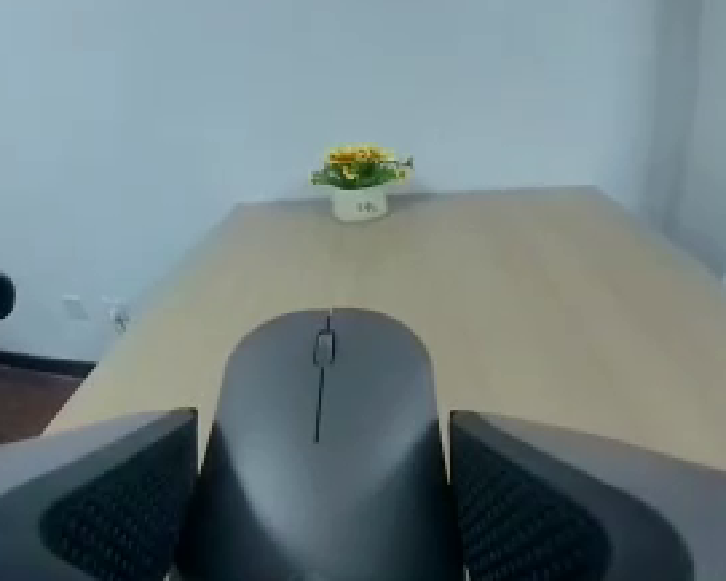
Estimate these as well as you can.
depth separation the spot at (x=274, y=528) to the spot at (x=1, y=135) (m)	0.895
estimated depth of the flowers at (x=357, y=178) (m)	0.846
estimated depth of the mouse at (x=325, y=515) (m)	0.077
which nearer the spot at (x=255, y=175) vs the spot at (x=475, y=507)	spot at (x=475, y=507)
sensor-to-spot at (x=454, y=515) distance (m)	0.092
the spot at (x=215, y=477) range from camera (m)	0.088
